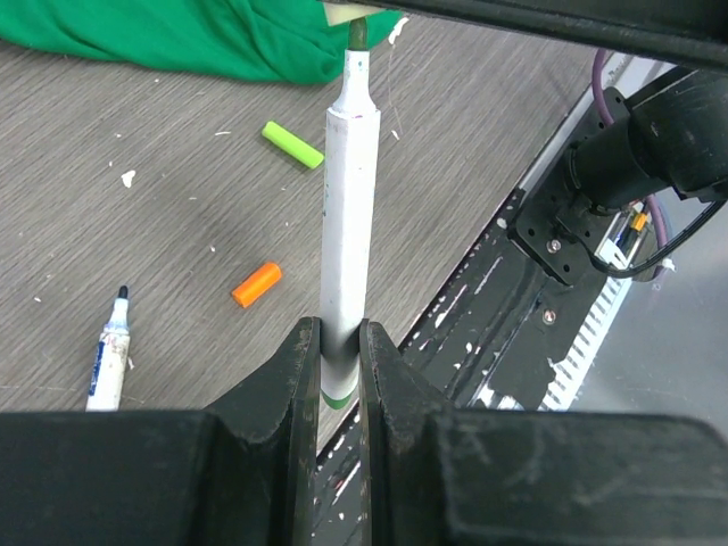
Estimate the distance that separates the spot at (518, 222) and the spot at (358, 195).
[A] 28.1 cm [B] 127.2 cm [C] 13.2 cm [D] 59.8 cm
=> [A] 28.1 cm
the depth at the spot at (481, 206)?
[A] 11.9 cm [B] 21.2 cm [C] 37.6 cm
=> [C] 37.6 cm
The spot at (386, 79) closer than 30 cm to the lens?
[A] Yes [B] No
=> [B] No
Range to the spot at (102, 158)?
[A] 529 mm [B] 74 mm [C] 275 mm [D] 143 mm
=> [C] 275 mm
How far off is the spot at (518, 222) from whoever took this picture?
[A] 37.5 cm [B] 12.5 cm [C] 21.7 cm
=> [A] 37.5 cm
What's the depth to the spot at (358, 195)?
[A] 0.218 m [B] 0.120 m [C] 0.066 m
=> [B] 0.120 m
